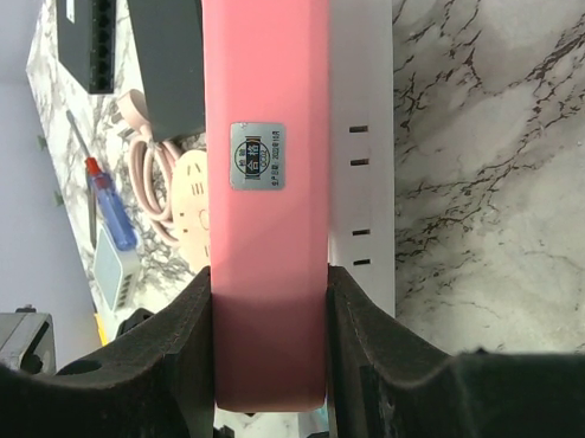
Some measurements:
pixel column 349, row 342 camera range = 0.087m.
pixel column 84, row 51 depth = 0.457m.
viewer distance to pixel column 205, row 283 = 0.125m.
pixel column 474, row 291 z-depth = 0.210m.
